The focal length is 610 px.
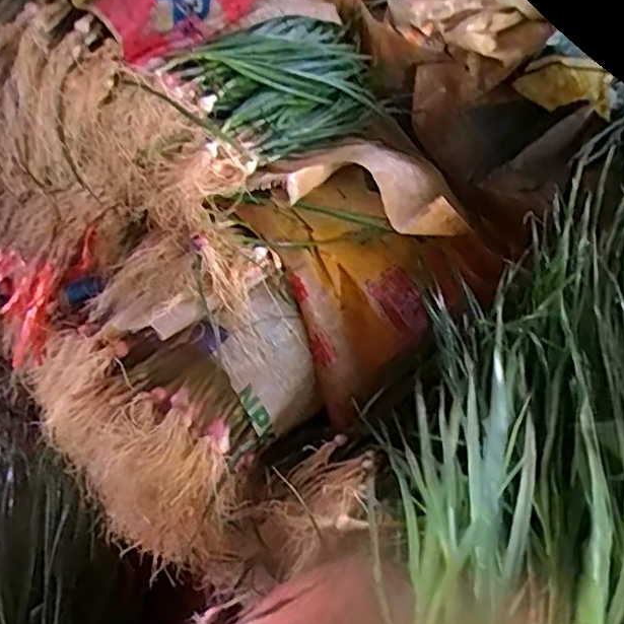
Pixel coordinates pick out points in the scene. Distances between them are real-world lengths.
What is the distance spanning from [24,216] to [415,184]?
49.2 cm

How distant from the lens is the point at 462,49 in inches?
39.88

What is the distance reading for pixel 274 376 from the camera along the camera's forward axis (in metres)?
0.619

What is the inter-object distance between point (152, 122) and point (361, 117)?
0.402 meters

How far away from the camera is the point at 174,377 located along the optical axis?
59.7cm

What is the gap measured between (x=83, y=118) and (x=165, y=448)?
38.9 centimetres

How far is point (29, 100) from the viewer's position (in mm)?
662

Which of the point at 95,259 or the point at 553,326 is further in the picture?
the point at 95,259

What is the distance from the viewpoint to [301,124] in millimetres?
882

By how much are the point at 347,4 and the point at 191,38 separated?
1.727ft

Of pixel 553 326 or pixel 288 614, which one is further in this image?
pixel 553 326

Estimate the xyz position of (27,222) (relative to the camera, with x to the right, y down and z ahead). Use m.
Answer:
(-0.346, -0.109, 0.741)

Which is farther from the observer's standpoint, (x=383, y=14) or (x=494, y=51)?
(x=383, y=14)

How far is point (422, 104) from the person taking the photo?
3.522ft

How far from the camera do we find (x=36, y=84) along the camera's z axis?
67.0cm

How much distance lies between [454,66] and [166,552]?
877 millimetres

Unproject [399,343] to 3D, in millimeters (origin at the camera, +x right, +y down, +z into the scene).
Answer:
(101, 36, 702)

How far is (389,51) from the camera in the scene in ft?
3.615

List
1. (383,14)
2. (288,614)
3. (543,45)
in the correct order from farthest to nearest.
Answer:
(383,14) > (543,45) > (288,614)

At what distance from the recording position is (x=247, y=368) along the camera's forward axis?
603 millimetres

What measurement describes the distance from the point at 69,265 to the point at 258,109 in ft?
1.059

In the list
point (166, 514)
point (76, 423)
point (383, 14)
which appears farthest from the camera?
point (383, 14)

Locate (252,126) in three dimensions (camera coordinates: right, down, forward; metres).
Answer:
(-0.080, -0.247, 0.809)
